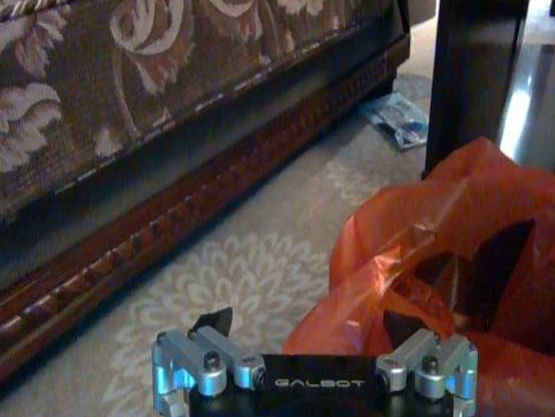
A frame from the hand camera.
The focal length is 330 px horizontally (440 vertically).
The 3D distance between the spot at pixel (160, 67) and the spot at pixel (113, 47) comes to 0.066 meters.
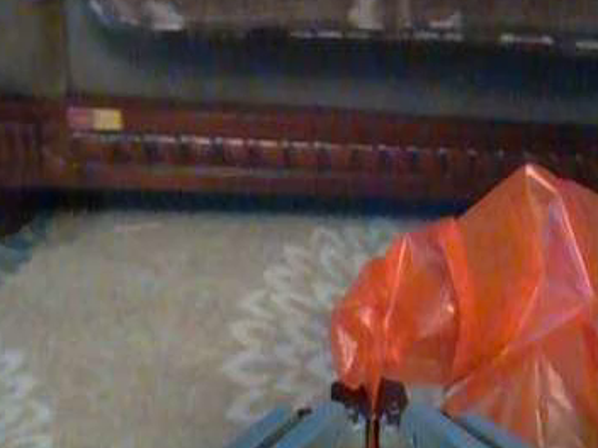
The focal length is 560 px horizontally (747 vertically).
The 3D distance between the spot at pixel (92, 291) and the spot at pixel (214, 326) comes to 0.153 meters.
